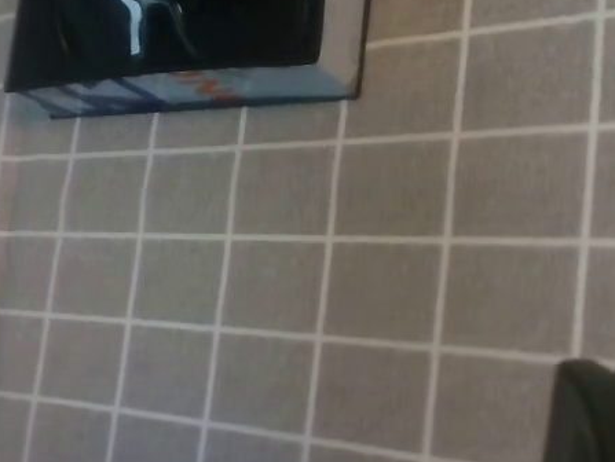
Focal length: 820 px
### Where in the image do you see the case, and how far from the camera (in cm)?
(x=341, y=21), 33.0 cm

